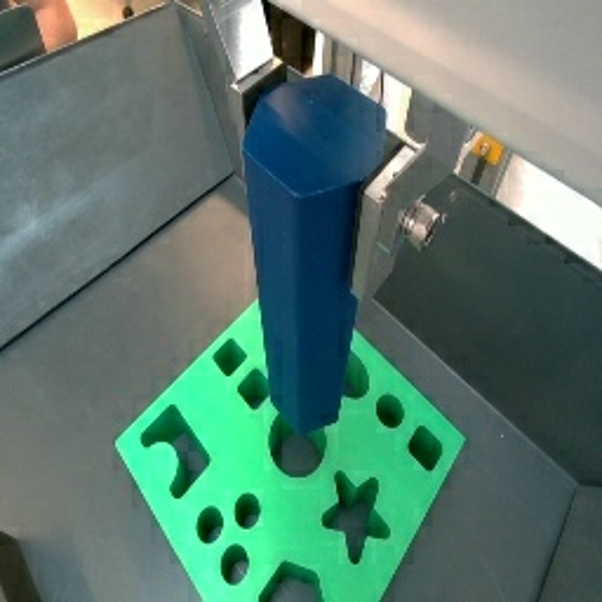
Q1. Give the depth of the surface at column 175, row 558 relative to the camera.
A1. About 13.1in.

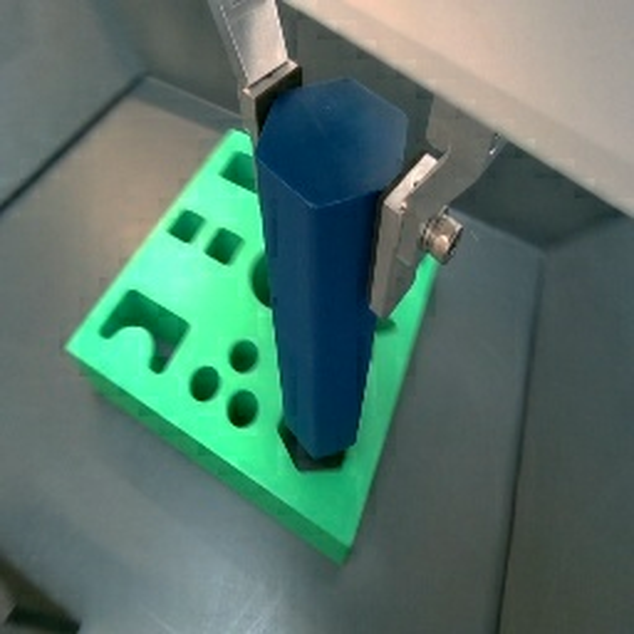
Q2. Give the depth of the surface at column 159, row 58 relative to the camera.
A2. About 20.1in.

